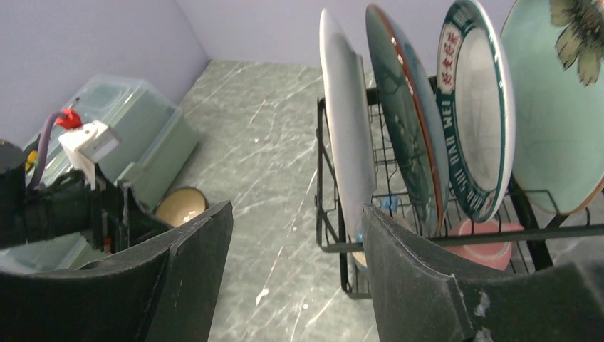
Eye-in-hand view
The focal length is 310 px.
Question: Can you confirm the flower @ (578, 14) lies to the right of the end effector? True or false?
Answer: true

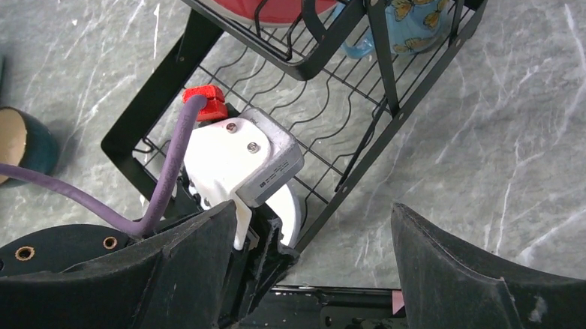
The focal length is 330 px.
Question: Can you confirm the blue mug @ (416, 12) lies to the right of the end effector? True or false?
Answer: true

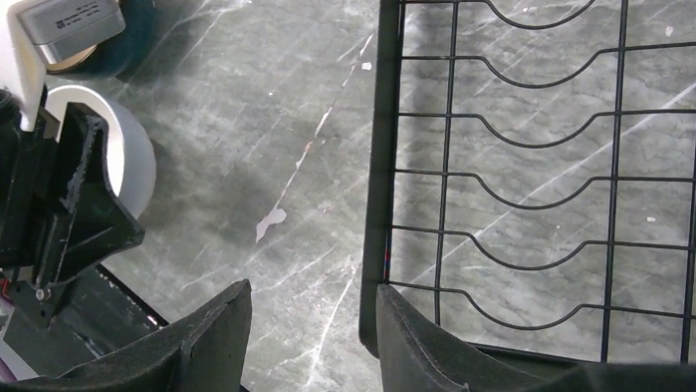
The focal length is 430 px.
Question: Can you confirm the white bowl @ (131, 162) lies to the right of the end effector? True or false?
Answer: false

